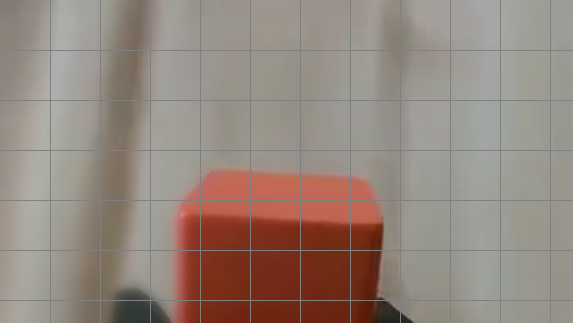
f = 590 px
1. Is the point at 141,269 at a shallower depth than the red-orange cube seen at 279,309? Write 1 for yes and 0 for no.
0
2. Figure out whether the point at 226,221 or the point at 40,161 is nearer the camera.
The point at 226,221 is closest.
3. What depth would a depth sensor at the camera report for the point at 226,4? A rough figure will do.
Approximately 231mm.
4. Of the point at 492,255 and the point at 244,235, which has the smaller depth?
the point at 244,235
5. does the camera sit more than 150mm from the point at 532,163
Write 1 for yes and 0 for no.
1
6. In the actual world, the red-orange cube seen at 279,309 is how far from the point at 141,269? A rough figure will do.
About 135mm, straight-line.
